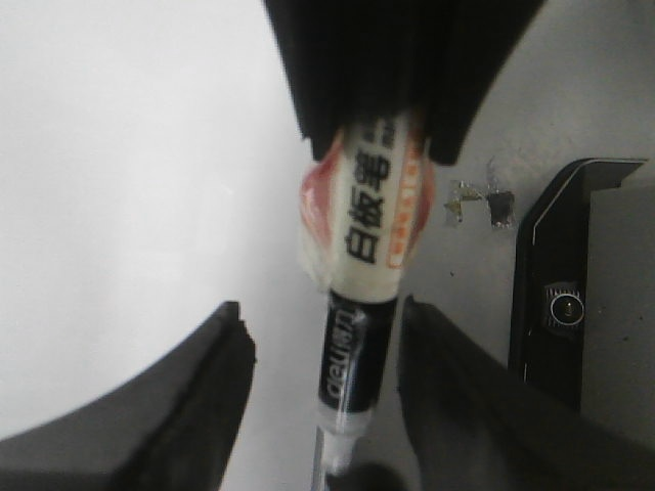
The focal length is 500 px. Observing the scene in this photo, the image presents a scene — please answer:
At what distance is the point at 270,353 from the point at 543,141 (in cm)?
86.7

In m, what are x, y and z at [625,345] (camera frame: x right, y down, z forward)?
(0.387, 0.159, 0.659)

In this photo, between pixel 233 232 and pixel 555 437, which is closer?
pixel 555 437

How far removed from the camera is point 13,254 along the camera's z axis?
0.817 feet

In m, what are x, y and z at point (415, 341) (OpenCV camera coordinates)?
(0.019, 0.027, 0.113)

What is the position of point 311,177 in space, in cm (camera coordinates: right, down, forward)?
(-0.4, -1.0, 10.6)

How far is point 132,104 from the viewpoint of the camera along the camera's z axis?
288 mm

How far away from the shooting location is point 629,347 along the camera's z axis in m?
0.647

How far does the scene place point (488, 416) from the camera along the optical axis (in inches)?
3.19

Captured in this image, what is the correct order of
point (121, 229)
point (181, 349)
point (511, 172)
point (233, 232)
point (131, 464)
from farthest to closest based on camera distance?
1. point (511, 172)
2. point (233, 232)
3. point (121, 229)
4. point (181, 349)
5. point (131, 464)

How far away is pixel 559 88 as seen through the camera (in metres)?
1.036

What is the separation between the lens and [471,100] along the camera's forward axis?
0.082 m

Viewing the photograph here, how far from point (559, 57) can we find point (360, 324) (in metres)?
1.112

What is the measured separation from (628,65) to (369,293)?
1.139 meters

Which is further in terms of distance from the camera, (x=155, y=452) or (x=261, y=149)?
(x=261, y=149)

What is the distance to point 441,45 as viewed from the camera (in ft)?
0.252

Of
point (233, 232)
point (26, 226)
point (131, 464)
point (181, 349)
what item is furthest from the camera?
point (233, 232)

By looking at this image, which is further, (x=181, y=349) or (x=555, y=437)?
(x=181, y=349)

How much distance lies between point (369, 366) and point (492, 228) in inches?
38.21

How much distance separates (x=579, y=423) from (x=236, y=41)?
1.040 feet

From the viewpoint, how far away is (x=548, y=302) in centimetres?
85.3

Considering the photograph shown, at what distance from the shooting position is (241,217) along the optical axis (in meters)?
0.337

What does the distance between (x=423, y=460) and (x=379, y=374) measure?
0.066 feet
